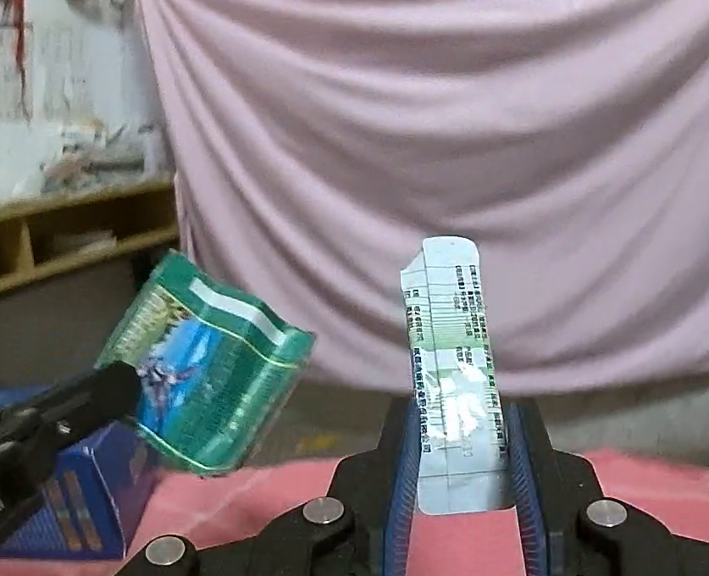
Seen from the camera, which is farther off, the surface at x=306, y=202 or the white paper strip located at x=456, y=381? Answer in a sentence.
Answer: The surface at x=306, y=202 lies farther out.
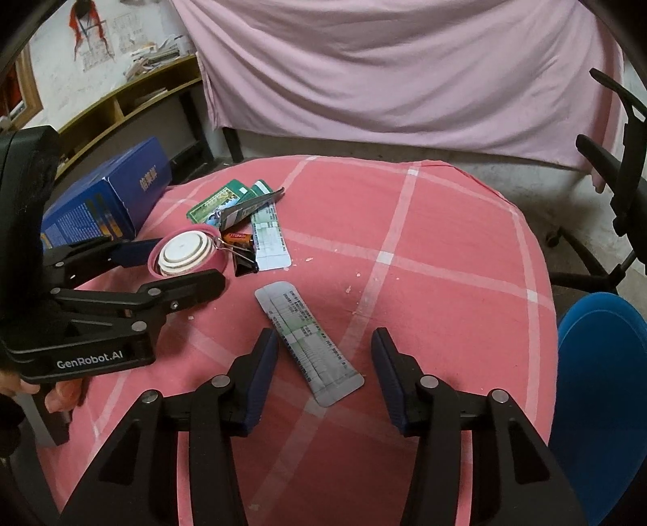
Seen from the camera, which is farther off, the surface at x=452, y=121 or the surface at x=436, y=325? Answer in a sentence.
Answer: The surface at x=452, y=121 lies farther out.
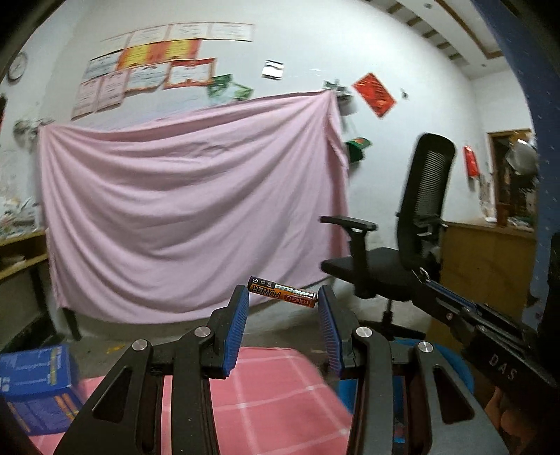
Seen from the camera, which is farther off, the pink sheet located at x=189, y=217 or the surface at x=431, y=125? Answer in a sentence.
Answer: The surface at x=431, y=125 lies farther out.
